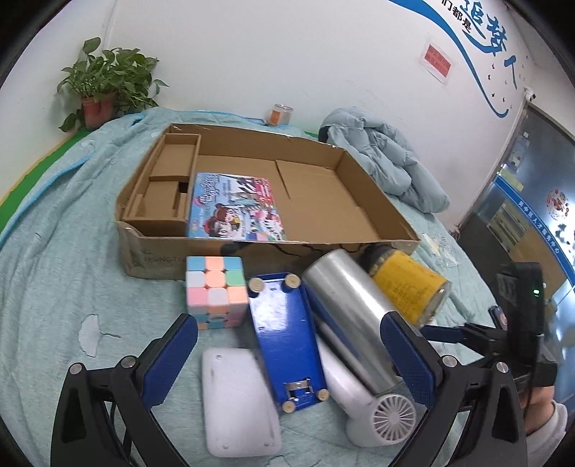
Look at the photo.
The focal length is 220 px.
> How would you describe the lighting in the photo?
Bright and fairly even.
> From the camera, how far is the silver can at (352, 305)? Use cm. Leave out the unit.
22.5
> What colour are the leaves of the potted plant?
The leaves of the potted plant are green.
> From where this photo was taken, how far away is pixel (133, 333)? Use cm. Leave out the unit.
19.3
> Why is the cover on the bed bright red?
The cover on the bed is not red; it is a pale blue-green.
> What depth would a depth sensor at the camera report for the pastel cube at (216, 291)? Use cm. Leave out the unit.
20.7
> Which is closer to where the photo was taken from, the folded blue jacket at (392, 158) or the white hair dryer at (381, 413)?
white hair dryer
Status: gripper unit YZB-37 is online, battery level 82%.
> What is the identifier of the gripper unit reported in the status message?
YZB-37
